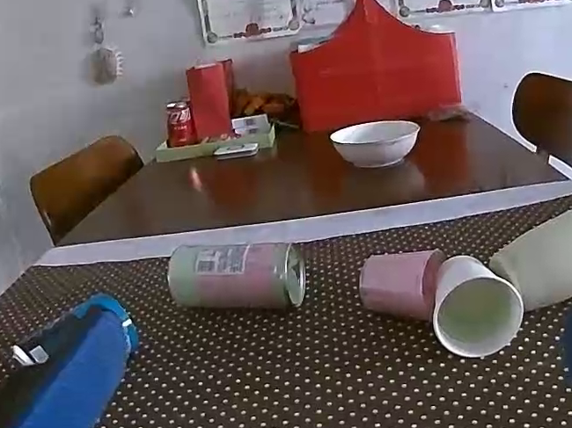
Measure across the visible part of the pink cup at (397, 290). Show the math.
Physical span ≈ 5.9 cm
Edges: (394, 314), (404, 253)
Span in pixels = √((404 - 394)² + (314 - 253)²) = 62 px
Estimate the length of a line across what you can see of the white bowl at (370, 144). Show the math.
Physical span ≈ 15.0 cm
Edges: (336, 148), (416, 140)
Span in pixels = √((416 - 336)² + (148 - 140)²) = 80 px
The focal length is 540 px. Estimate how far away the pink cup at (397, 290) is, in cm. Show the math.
Depth = focal length × physical span / span in pixels = 540 × 5.9 / 62 = 51.4 cm
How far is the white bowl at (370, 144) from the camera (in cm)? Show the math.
Depth = focal length × physical span / span in pixels = 540 × 15.0 / 80 = 101.2 cm
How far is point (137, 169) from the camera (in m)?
1.35
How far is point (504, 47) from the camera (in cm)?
156.1
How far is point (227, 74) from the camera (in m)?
1.47
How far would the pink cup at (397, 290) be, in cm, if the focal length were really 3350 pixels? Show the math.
Depth = focal length × physical span / span in pixels = 3350 × 5.9 / 62 = 318.8 cm
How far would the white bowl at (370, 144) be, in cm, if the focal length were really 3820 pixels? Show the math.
Depth = focal length × physical span / span in pixels = 3820 × 15.0 / 80 = 716.2 cm
